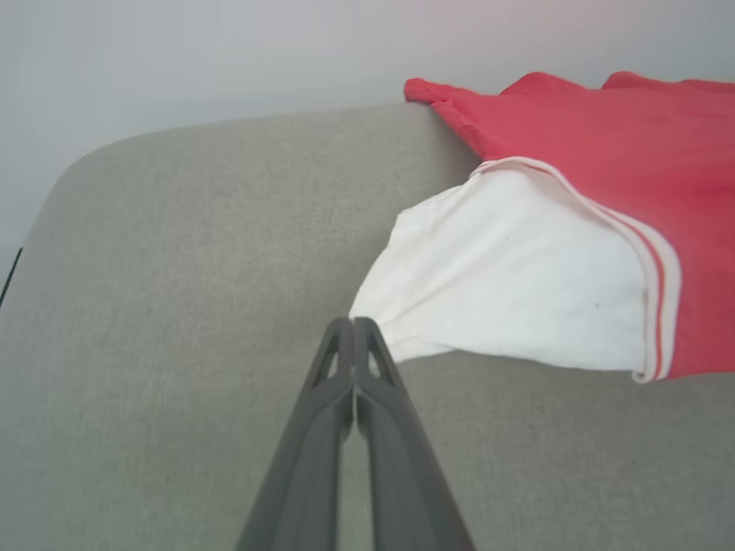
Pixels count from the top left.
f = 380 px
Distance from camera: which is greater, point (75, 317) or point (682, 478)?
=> It's point (75, 317).
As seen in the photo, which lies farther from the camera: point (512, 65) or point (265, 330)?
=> Point (512, 65) is farther.
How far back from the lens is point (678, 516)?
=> Depth: 193 millimetres.
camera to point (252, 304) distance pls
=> Estimated at 257 millimetres.
